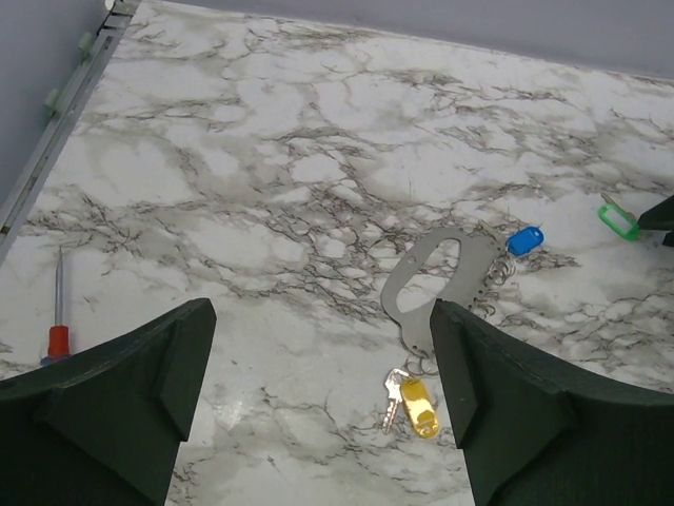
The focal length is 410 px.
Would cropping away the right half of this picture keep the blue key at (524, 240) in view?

no

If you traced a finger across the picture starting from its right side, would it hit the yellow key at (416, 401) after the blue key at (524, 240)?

yes

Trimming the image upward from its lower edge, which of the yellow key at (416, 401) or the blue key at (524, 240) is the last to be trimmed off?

the blue key

